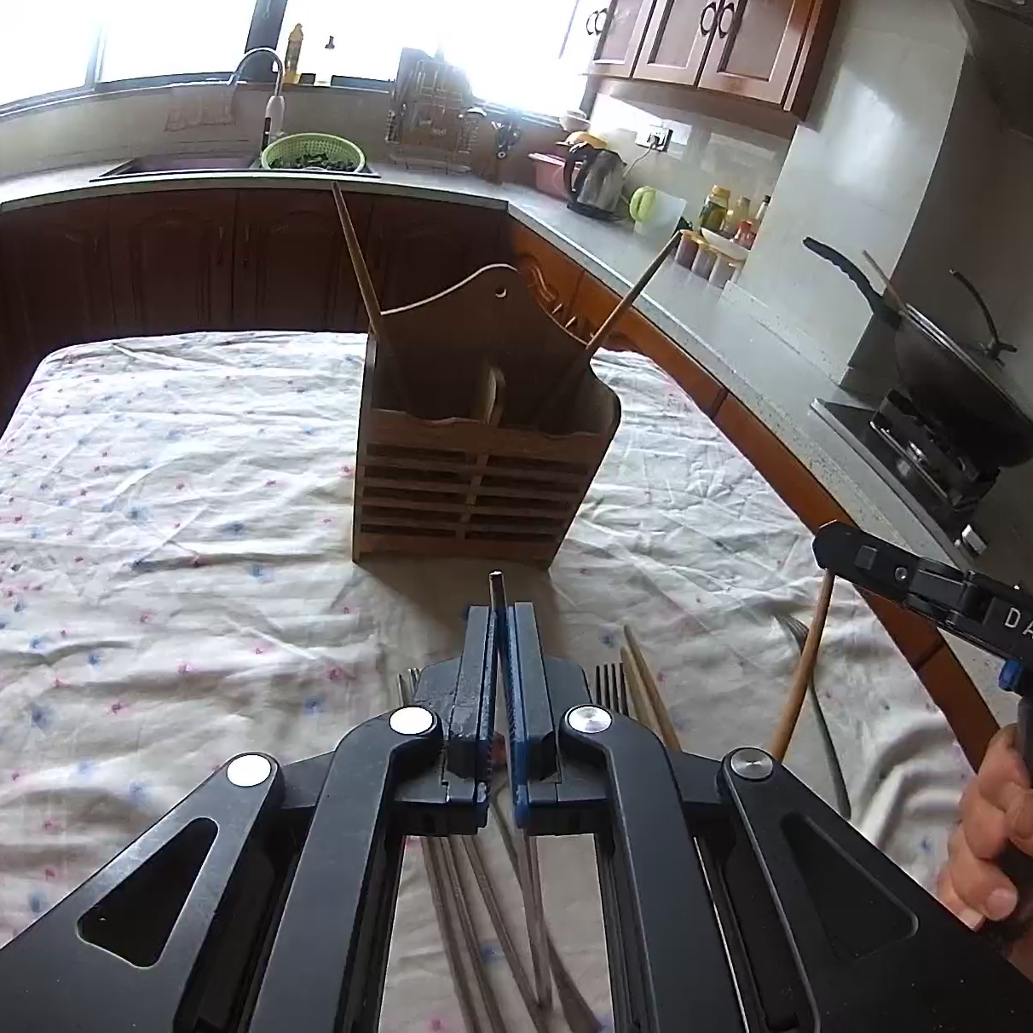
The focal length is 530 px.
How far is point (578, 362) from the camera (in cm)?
33.4
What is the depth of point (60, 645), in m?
0.22
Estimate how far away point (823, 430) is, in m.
0.59
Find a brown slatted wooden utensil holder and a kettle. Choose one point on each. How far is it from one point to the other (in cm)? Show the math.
Brown slatted wooden utensil holder: at (446, 481), depth ≈ 30.7 cm
Kettle: at (593, 173), depth ≈ 135.3 cm
Gap in the image plane ≈ 97.7 cm
Depth gap = 135.3 − 30.7 = 104.6 cm
Distance = √(gap in the image plane² + depth gap²) = √(97.7² + 104.6²) = 143.1 cm
